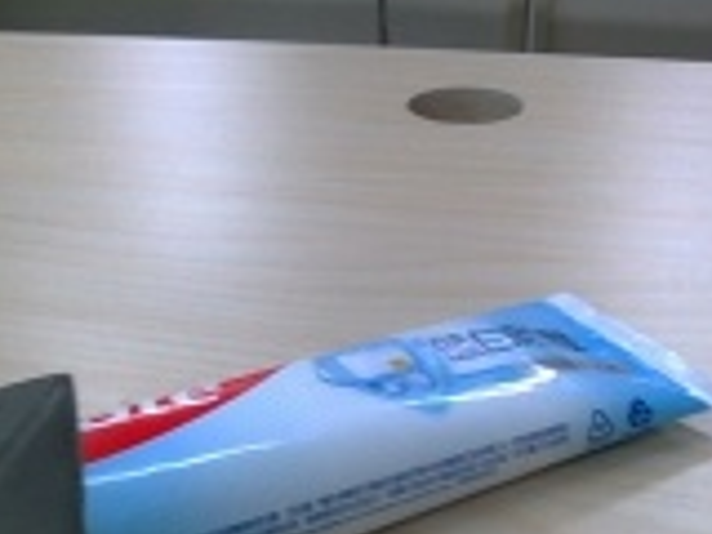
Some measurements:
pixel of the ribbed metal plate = Not found.
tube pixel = (x=300, y=456)
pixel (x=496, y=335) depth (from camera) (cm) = 22.2
